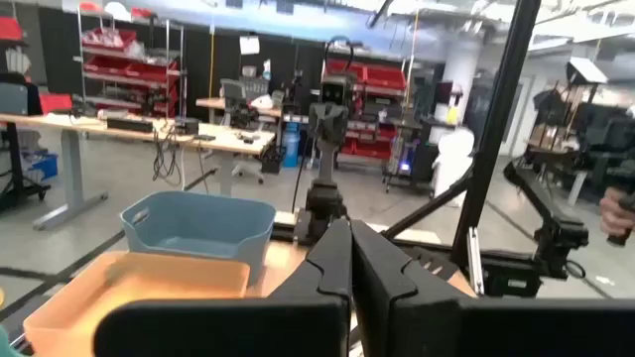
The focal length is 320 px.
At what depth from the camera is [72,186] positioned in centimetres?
256.3

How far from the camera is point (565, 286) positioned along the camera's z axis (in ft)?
8.15

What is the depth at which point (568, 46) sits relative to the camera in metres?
4.86

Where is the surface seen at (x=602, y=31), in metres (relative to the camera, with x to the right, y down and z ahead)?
(4.045, -2.152, 4.557)

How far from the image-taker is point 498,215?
3.85 meters

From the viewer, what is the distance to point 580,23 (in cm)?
460.4

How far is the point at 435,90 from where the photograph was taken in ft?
13.75

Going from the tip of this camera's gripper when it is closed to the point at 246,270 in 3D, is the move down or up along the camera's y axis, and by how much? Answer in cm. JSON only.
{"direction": "down", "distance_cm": 13.8}

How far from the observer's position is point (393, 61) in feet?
16.26

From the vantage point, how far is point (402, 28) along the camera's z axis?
4976 mm

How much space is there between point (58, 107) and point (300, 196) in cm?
227.9

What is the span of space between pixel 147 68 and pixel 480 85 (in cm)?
505.5

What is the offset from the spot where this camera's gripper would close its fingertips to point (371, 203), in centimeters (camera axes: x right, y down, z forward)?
(57.9, 23.6, 357.6)

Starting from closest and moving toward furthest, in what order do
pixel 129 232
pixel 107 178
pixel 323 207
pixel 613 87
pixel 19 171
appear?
pixel 129 232 → pixel 323 207 → pixel 19 171 → pixel 107 178 → pixel 613 87

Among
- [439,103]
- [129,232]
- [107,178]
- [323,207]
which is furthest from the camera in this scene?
[439,103]

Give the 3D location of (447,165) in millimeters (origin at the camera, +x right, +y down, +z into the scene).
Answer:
(1544, -199, 3872)

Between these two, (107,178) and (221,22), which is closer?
(107,178)

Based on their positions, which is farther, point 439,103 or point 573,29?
point 573,29

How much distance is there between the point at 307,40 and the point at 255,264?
485.6 centimetres

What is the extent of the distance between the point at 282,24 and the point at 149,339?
18.418 feet

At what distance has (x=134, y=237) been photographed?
0.56 metres

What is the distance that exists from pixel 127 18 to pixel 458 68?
498.2 centimetres

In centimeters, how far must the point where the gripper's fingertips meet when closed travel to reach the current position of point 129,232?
57.8

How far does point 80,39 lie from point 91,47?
0.560ft

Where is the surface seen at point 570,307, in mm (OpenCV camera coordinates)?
(27, 14, 35)

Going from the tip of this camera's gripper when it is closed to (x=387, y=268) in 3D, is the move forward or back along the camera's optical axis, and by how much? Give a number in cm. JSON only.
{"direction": "back", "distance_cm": 3.9}

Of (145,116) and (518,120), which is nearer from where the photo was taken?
(145,116)
